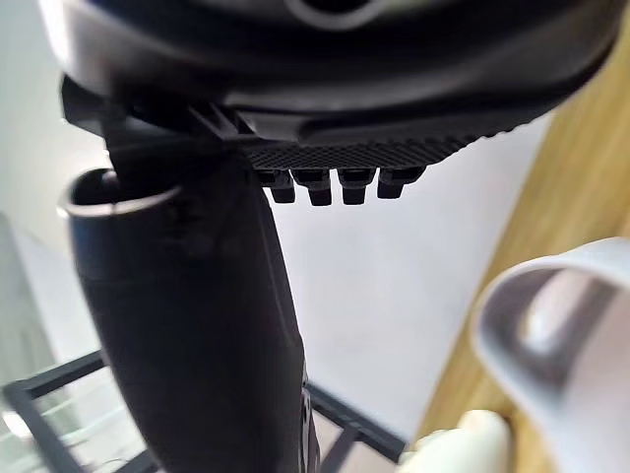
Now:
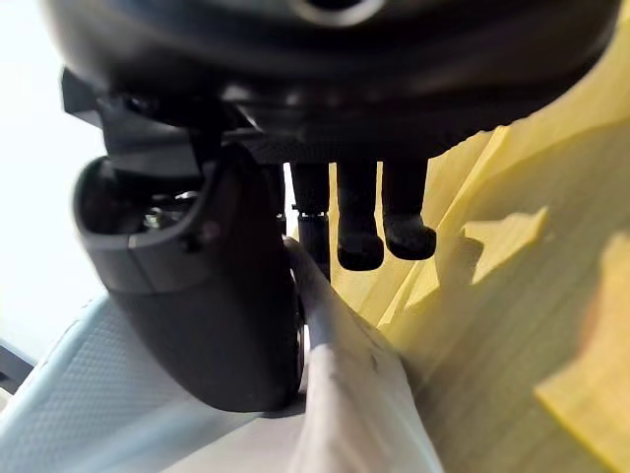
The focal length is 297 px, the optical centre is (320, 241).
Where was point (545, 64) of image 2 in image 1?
on the gripper
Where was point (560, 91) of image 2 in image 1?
on the gripper
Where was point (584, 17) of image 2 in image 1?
on the gripper
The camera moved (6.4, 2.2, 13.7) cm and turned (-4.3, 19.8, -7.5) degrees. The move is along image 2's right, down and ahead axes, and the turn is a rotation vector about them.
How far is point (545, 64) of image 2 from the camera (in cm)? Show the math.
In image 1: it moves with the camera, so can't triangulate
Estimated depth ≈ 4.7 cm
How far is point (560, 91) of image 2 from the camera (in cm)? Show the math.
In image 1: it moves with the camera, so can't triangulate
Estimated depth ≈ 5.2 cm
